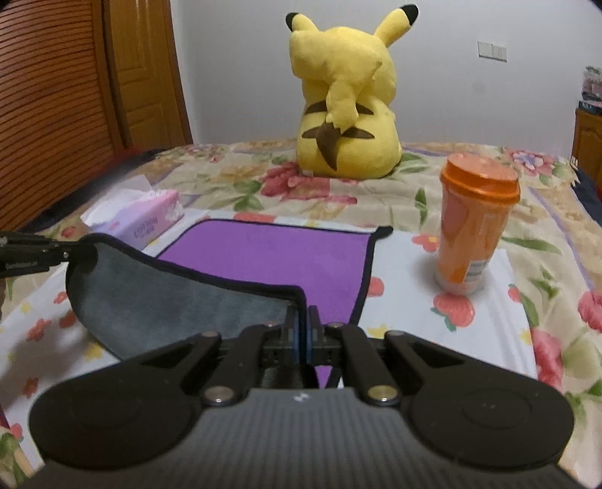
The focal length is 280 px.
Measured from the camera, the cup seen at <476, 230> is 0.211 metres away.
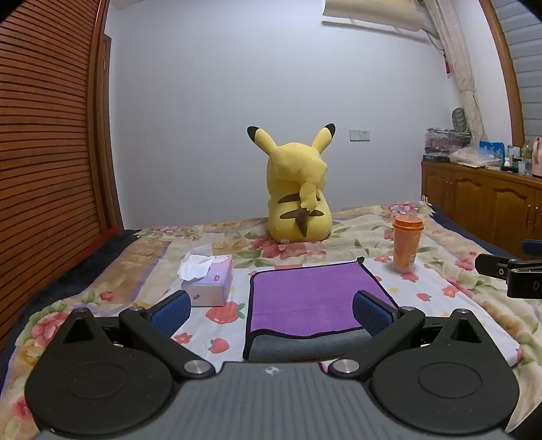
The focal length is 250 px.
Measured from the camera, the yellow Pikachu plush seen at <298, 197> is 0.851 metres away.
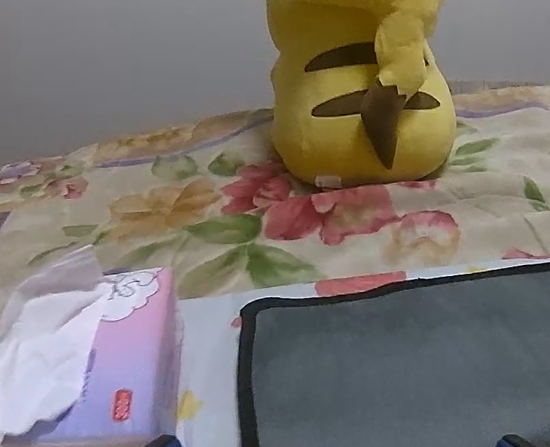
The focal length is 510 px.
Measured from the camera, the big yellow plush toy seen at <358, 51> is 0.553 metres away.
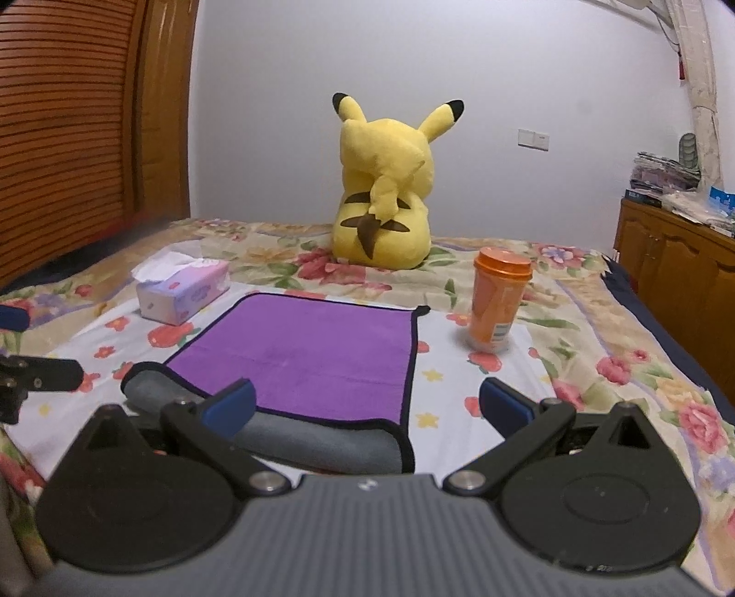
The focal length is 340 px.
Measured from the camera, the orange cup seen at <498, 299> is 0.409 metres away.
